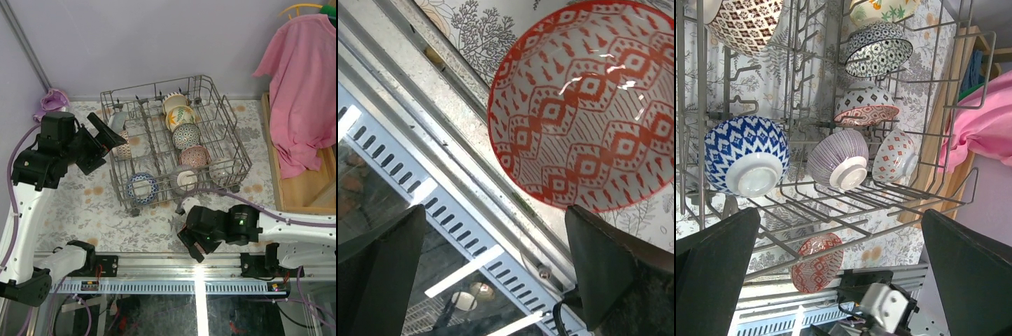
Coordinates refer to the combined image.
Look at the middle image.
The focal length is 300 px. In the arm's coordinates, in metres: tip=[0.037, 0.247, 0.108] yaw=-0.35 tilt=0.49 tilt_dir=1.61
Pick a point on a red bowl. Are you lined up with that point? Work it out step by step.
Red bowl: at (602, 104)
Where the gripper would land: (509, 176)
Error right in the picture ≈ 0.056 m
Error up in the picture ≈ 0.036 m
Picture right, in the arm's axes = (cos(yaw), sin(yaw)) = (cos(-0.35), sin(-0.35)) = (0.939, -0.343)
Picture up, in the arm's axes = (-sin(yaw), cos(yaw)) = (0.343, 0.939)
Move = error right × picture right + error up × picture up = 0.056 × (0.939, -0.343) + 0.036 × (0.343, 0.939) = (0.065, 0.015) m
New position = tip + move = (0.037, 0.247) + (0.065, 0.015) = (0.102, 0.262) m
Length of the move = √(0.065² + 0.015²) = 0.067 m
Lined up (within 0.02 m)? 0.067 ≥ 0.02, so no
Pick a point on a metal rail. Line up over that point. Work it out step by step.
Metal rail: at (402, 139)
Where the gripper would land: (509, 176)
Error right in the picture ≈ -0.102 m
Error up in the picture ≈ 0.000 m
Picture right, in the arm's axes = (cos(yaw), sin(yaw)) = (cos(-0.35), sin(-0.35)) = (0.939, -0.343)
Picture up, in the arm's axes = (-sin(yaw), cos(yaw)) = (0.343, 0.939)
Move = error right × picture right + error up × picture up = -0.102 × (0.939, -0.343) + 0.000 × (0.343, 0.939) = (-0.096, 0.035) m
New position = tip + move = (0.037, 0.247) + (-0.096, 0.035) = (-0.059, 0.282) m
Length of the move = √((-0.096)² + 0.035²) = 0.102 m
Lined up before moving (within 0.02 m)? 0.102 ≥ 0.02, so no
